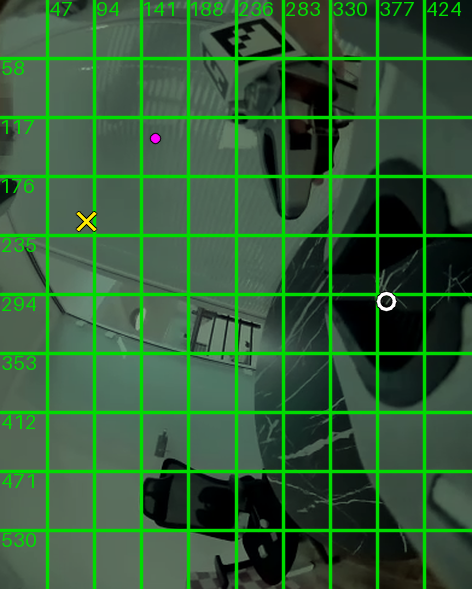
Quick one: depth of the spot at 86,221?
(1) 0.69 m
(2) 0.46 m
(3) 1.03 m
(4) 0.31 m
(1)
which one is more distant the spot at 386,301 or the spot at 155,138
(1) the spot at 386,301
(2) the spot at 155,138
(2)
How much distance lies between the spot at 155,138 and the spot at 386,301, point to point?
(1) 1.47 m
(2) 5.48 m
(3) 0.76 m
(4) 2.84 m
(3)
